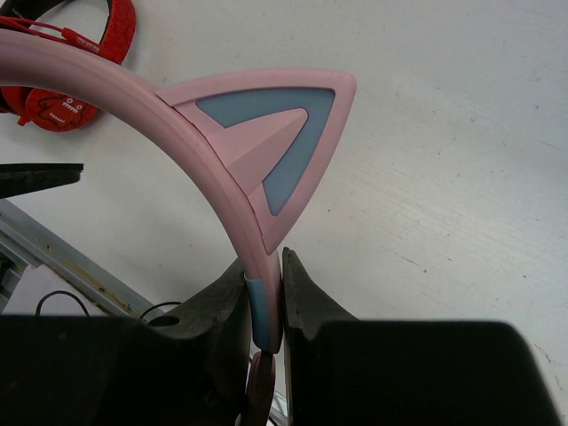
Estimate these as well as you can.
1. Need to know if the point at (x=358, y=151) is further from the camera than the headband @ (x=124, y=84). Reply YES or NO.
YES
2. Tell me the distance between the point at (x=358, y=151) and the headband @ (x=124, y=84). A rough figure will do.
25 centimeters
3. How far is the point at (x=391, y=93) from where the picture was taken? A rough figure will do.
Around 30 centimeters.
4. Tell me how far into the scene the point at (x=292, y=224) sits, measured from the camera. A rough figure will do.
10 centimeters or so.
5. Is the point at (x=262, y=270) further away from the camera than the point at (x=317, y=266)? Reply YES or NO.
NO
